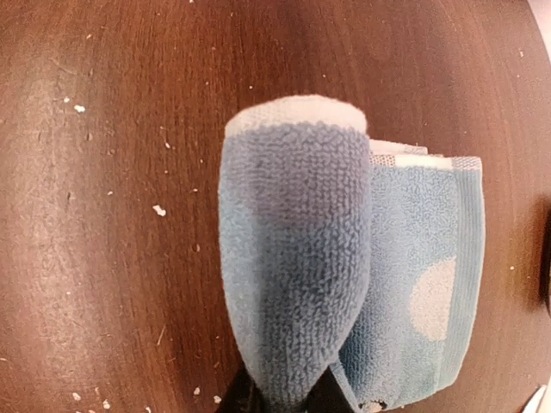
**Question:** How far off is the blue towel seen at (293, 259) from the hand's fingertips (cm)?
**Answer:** 5.1cm.

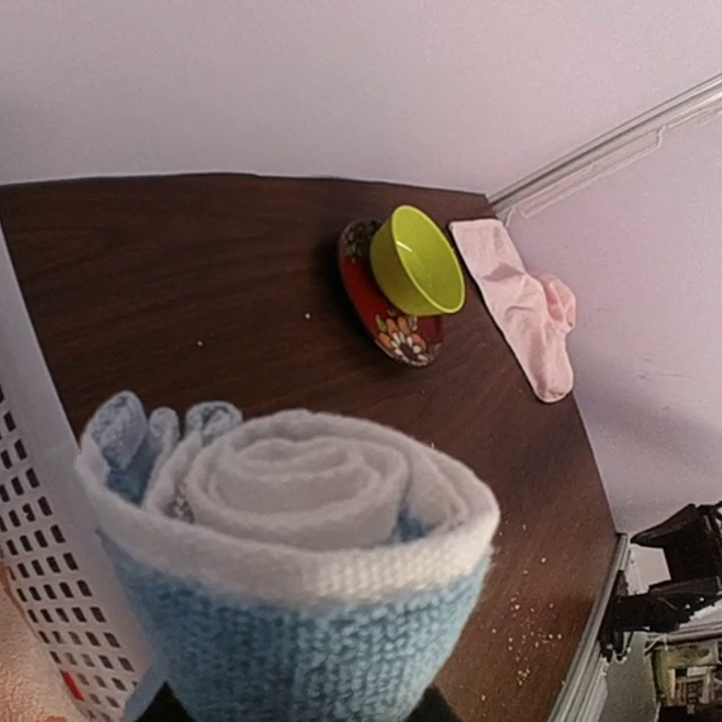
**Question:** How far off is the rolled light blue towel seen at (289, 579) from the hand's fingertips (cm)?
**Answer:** 5.1cm.

